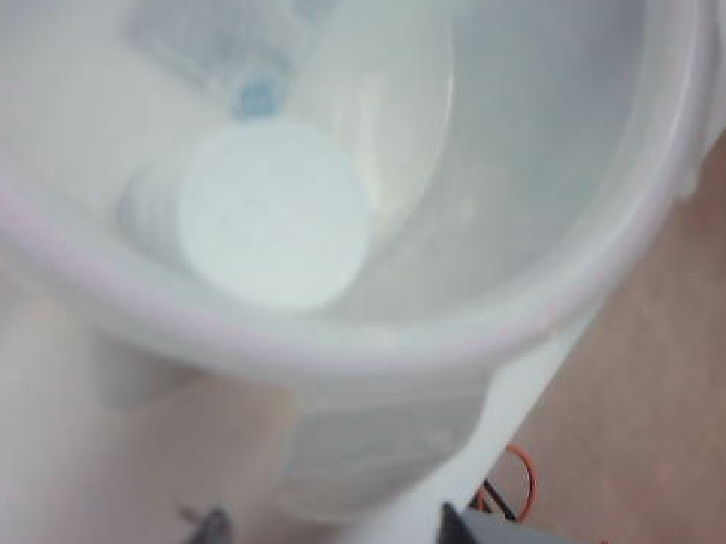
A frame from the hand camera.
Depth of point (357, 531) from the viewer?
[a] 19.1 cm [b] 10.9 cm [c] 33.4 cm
[a] 19.1 cm
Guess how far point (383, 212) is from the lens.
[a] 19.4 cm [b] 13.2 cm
[a] 19.4 cm
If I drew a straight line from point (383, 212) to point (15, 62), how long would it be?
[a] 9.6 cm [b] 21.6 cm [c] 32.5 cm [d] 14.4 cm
[a] 9.6 cm
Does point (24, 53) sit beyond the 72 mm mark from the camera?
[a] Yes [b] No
[a] Yes
